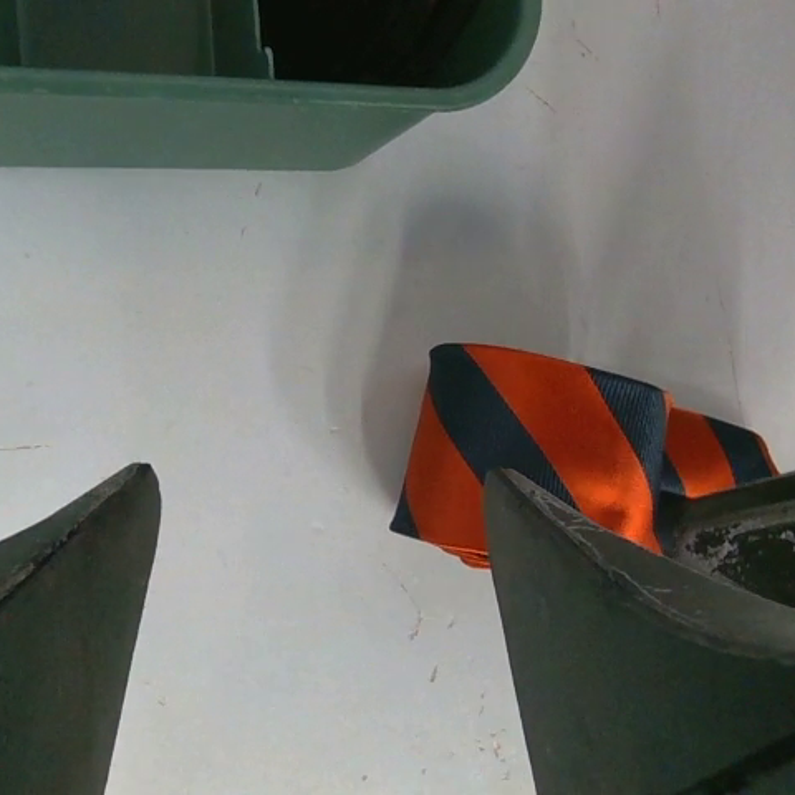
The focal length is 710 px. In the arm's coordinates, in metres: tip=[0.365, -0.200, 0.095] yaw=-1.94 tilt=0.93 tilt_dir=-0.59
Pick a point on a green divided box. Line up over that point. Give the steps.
Green divided box: pixel (128, 83)
Spot straight below the gripper: (243, 456)
Error right in the picture ≈ -0.037 m
Error up in the picture ≈ 0.080 m
Picture right, in the arm's axes = (cos(yaw), sin(yaw)) = (cos(-1.94), sin(-1.94)) = (-0.361, -0.933)
Picture up, in the arm's axes = (-sin(yaw), cos(yaw)) = (0.933, -0.361)
Move = error right × picture right + error up × picture up = -0.037 × (-0.361, -0.933) + 0.080 × (0.933, -0.361) = (0.088, 0.006) m
Goal = tip + move = (0.365, -0.200) + (0.088, 0.006) = (0.453, -0.194) m
Length of the move = √(0.088² + 0.006²) = 0.088 m
Lined up to begin with (within 0.02 m)? 0.088 ≥ 0.02, so no
